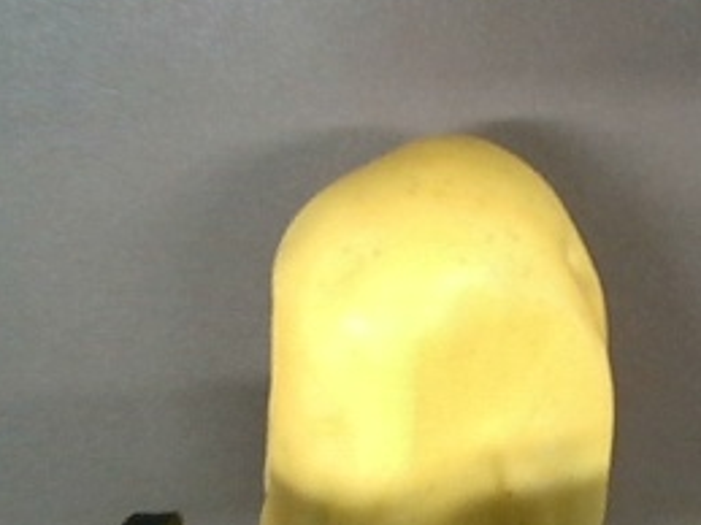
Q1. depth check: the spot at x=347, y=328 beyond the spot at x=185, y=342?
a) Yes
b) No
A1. b

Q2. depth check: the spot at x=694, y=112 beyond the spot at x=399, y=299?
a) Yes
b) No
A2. a

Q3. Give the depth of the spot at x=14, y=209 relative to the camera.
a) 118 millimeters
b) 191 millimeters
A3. b

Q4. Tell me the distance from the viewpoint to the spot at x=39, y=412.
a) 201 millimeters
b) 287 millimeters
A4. a

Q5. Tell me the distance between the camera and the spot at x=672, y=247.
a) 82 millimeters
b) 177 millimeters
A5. b

